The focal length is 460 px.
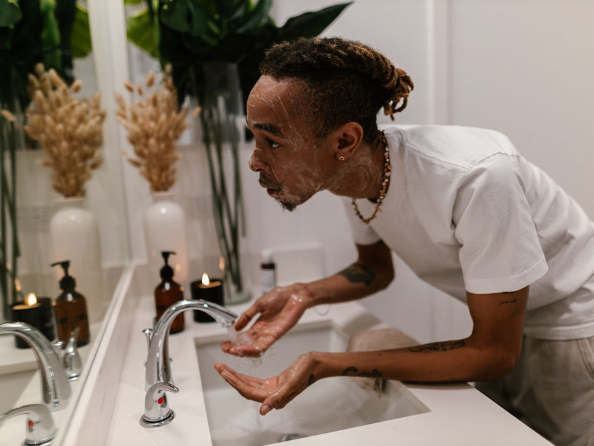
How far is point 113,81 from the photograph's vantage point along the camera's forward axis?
4.35 feet

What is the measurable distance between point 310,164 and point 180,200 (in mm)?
717

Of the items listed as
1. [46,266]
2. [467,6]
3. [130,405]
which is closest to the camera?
[130,405]

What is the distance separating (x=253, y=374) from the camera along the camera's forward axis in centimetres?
91

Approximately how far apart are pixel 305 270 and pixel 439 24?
91cm

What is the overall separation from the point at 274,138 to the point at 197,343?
0.56 metres

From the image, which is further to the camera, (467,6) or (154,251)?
(467,6)

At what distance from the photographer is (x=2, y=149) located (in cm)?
91

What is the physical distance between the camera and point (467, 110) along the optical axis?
1.58m

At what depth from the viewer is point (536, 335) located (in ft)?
2.93

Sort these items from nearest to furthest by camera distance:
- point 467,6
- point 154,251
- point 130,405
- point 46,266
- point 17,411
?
point 17,411 < point 130,405 < point 46,266 < point 154,251 < point 467,6

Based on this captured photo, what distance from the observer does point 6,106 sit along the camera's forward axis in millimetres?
945

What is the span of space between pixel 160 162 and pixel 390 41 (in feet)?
2.75

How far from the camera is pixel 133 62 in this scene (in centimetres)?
133

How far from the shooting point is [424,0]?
1507 millimetres

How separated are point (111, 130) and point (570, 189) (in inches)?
61.0

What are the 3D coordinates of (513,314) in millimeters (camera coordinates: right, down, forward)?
(336, 142, 721)

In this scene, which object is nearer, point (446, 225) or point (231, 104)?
point (446, 225)

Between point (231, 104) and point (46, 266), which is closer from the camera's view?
point (46, 266)

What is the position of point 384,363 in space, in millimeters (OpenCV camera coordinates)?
(144, 230, 763)

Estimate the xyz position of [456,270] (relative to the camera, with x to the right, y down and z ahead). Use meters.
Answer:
(0.31, 0.09, 0.91)

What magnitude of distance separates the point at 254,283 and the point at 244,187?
297mm

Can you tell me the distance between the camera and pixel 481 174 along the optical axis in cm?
71
